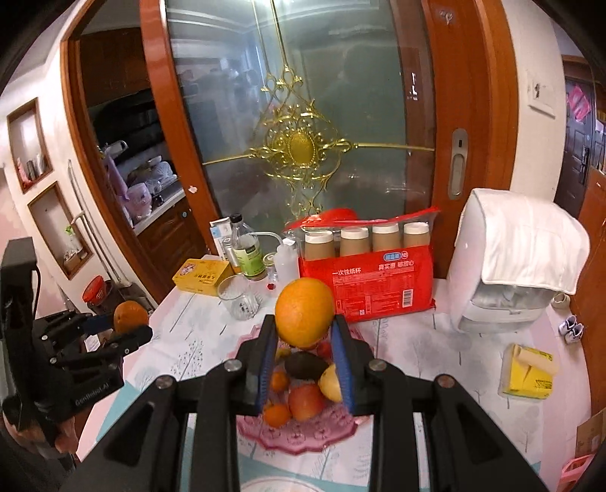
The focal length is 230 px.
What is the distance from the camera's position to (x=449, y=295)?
45.0cm

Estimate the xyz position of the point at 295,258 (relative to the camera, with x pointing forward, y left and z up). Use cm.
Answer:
(54.5, 1.9, 0.4)

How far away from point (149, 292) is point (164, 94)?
1249mm

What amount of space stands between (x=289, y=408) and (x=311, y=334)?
302mm

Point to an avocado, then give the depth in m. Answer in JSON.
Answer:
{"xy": [305, 365], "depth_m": 0.384}

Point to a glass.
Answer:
(241, 299)

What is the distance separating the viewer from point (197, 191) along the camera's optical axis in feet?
2.076

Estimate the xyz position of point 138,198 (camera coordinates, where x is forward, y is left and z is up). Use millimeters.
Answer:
(1162, 1052, 393)

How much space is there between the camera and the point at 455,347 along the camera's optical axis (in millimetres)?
389

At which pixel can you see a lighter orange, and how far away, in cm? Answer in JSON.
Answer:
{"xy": [304, 311], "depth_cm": 10.8}

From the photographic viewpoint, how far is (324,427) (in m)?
0.305

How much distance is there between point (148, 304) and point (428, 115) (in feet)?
6.037

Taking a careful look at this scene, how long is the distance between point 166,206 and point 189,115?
1052 millimetres

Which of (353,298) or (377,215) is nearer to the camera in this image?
(353,298)

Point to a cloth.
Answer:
(508, 261)

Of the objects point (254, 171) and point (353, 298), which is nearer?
point (353, 298)

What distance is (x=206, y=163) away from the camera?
57.6 cm

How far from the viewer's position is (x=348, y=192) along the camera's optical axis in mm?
528

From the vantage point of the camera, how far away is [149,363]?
1.510 ft

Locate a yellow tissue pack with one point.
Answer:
(526, 373)

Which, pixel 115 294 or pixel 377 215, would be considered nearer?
pixel 377 215

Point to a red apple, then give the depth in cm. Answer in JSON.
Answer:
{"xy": [306, 400], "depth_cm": 31.9}

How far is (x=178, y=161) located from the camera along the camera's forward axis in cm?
57.6
